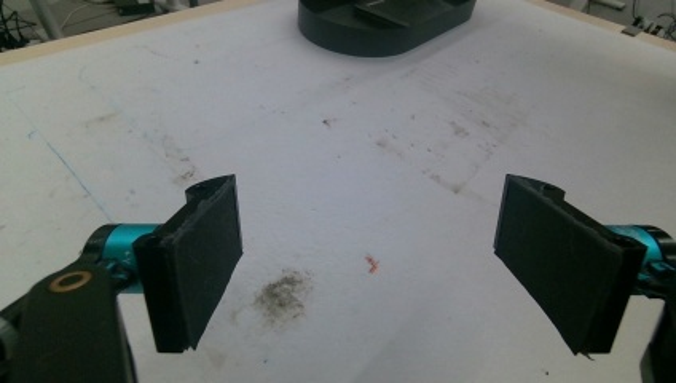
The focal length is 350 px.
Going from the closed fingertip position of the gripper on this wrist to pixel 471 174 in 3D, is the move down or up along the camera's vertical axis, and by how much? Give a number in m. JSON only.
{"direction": "up", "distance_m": 0.021}

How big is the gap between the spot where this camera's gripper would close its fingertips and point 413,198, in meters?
0.139

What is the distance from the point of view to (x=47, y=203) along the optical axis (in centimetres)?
21.4

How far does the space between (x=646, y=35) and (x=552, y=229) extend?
655 mm

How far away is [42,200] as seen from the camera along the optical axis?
21.5cm

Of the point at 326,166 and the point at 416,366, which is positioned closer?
the point at 416,366

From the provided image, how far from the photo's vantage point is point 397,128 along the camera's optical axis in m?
0.300

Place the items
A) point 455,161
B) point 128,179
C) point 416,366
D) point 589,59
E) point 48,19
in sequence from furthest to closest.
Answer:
point 48,19, point 589,59, point 455,161, point 128,179, point 416,366

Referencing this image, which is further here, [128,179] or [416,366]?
[128,179]

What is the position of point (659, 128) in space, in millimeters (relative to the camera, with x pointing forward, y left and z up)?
(343, -320, 63)

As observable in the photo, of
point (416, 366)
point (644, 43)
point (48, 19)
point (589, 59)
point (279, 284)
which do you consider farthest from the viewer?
point (48, 19)

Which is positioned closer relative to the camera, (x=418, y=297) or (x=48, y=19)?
(x=418, y=297)

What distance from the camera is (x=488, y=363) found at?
17.4cm

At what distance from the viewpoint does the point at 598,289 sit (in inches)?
2.72

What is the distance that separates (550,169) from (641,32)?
1.459ft

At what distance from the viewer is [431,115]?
318 millimetres

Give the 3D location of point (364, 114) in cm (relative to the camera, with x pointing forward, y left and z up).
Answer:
(30.9, -2.3, 6.9)

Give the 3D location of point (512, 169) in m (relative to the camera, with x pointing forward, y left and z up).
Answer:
(0.277, -0.140, 0.017)

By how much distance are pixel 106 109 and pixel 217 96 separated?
8.9cm

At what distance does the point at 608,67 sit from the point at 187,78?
49.3 cm

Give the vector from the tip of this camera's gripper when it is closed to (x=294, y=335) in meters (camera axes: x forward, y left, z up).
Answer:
(0.061, 0.032, -0.065)

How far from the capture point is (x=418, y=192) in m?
0.250

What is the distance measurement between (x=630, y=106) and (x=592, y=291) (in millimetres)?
413

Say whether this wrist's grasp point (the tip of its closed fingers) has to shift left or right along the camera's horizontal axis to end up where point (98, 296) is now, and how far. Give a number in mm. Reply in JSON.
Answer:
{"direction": "left", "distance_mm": 50}

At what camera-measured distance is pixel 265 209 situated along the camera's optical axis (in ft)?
0.744

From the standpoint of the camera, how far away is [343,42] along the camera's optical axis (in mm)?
372

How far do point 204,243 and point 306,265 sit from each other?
0.126 metres
